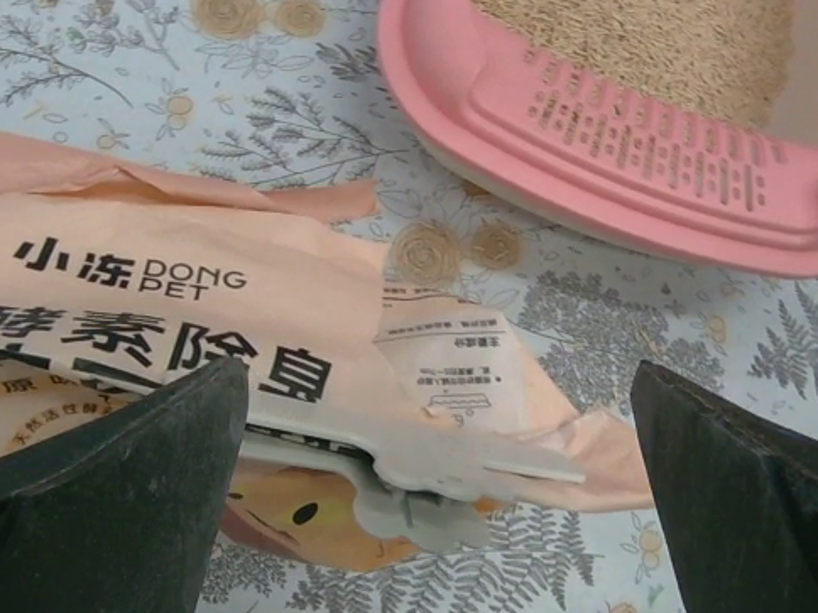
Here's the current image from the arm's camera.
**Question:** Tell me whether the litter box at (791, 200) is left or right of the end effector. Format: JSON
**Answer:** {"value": "right"}

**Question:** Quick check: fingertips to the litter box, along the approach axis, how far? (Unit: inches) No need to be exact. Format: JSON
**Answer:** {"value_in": 6}

